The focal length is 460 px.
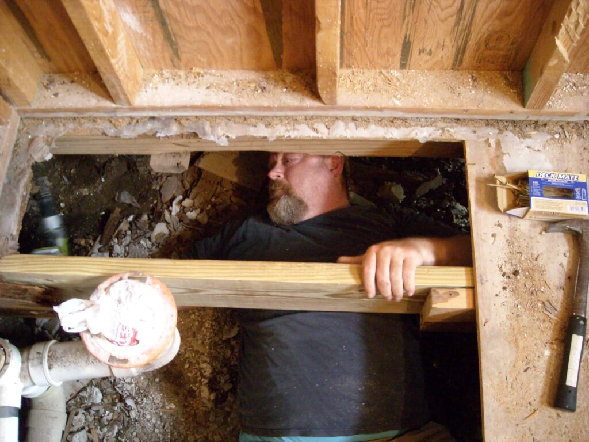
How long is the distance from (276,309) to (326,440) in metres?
0.44

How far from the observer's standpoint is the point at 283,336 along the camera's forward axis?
5.00 ft

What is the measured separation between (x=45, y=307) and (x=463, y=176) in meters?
1.71

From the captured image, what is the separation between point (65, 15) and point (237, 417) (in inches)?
59.2

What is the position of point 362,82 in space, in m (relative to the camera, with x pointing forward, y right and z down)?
(1.29, 0.19, -0.39)

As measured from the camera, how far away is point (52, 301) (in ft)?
4.50

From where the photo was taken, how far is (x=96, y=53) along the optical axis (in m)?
1.14

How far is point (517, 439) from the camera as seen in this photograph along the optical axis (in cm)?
107

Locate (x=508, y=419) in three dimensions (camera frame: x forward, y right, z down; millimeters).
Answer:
(1088, 505, 467)

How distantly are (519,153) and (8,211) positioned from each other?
4.84ft

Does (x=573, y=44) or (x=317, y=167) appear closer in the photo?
(x=573, y=44)

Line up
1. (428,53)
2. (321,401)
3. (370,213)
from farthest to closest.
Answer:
(370,213) > (321,401) > (428,53)

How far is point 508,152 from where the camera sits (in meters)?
1.26

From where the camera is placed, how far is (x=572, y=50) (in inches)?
44.4

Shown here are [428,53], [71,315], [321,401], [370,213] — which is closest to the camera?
[71,315]

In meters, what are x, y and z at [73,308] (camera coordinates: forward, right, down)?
(1.03, -0.49, 0.19)

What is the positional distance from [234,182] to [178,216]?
11.5 inches

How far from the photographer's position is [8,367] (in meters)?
1.38

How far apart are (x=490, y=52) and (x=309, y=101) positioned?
1.63 ft

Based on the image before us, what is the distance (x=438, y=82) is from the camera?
1.28 meters

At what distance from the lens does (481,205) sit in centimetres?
122

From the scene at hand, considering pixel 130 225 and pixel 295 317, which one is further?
pixel 130 225

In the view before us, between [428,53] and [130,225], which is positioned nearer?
[428,53]
